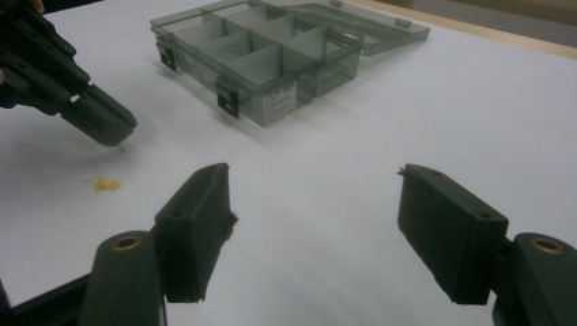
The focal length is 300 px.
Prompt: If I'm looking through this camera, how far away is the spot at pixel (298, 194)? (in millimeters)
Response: ~208 millimeters

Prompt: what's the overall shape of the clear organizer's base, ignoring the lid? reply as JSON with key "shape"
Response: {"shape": "rectangular"}

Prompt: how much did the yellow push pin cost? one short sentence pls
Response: I can't tell the push pin's price from a photo.

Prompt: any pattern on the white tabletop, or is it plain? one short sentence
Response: The tabletop looks plain, with no printed pattern.

